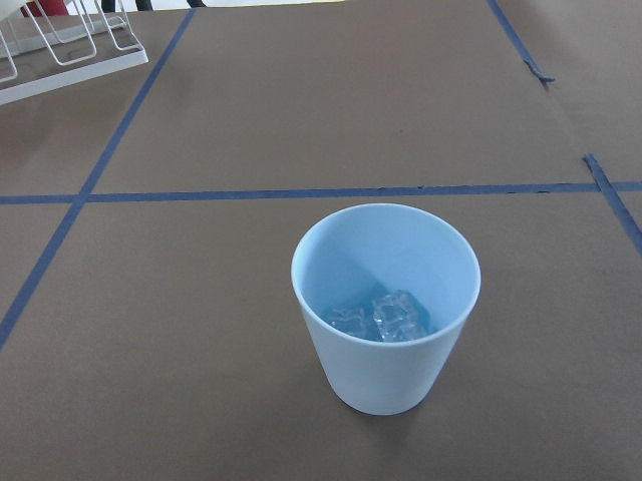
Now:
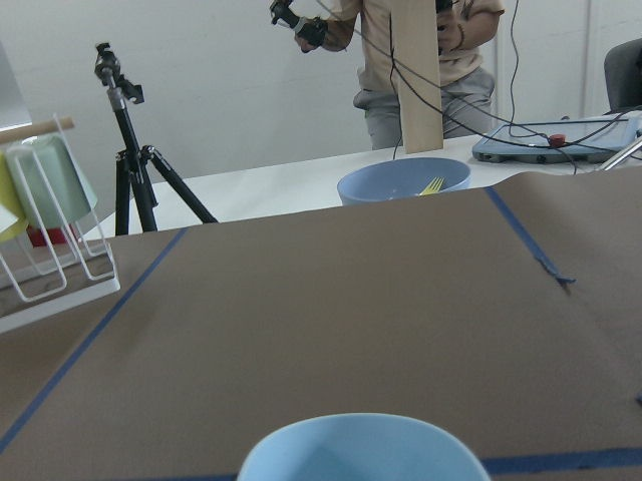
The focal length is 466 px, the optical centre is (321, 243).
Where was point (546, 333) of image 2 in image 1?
[526, 115]
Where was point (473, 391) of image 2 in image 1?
[470, 148]
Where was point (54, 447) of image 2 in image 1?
[145, 173]
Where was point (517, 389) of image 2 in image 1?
[501, 148]
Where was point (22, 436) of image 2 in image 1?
[113, 166]
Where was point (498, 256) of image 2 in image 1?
[494, 56]
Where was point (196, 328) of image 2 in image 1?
[236, 97]
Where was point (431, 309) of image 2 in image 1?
[438, 93]
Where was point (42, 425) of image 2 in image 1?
[127, 159]
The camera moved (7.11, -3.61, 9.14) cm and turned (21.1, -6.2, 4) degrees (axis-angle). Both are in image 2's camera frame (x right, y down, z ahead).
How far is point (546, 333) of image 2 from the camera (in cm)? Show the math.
Match in image 1: (526, 115)
Lens distortion: small
Without the rotation = (526, 115) rotated by (-21.1, 6.2, -4) degrees = (577, 272)
Shift in y = 272 − 333 = -61 px
Pixels from centre = 272 − 243 = 29 px
Depth = (focal length × move down − pixels from centre × move ahead) / shift = (466 × (-3.61) − 29 × 9.14) / (-61) = (-1682.26 − 265.06) / (-61) = -1947.32 / (-61) = 31.9 cm
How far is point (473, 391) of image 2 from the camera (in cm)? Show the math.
Match in image 1: (470, 148)
Lens distortion: small
Without the rotation = (470, 148) rotated by (-21.1, 6.2, -4) degrees = (525, 309)
Shift in y = 309 − 391 = -82 px
Pixels from centre = 309 − 243 = 66 px
Depth = (focal length × move down − pixels from centre × move ahead) / shift = (466 × (-3.61) − 66 × 9.14) / (-82) = (-1682.26 − 603.24) / (-82) = -2285.5 / (-82) = 27.9 cm
